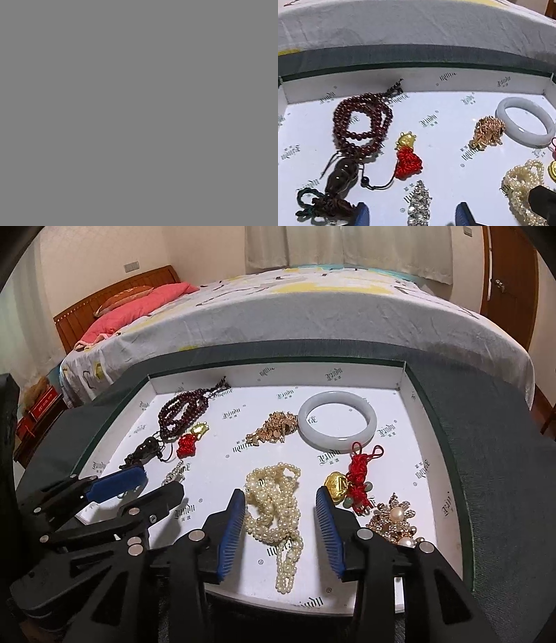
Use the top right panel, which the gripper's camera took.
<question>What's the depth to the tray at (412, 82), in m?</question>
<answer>The depth is 0.224 metres.</answer>
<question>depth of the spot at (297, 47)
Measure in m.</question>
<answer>That's 0.365 metres.</answer>
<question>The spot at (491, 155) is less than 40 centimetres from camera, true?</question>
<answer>yes</answer>
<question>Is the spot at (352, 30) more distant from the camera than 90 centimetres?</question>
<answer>no</answer>
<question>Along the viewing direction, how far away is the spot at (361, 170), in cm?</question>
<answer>That's 14.9 centimetres.</answer>
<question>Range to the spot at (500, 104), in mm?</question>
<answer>Depth: 213 millimetres.</answer>
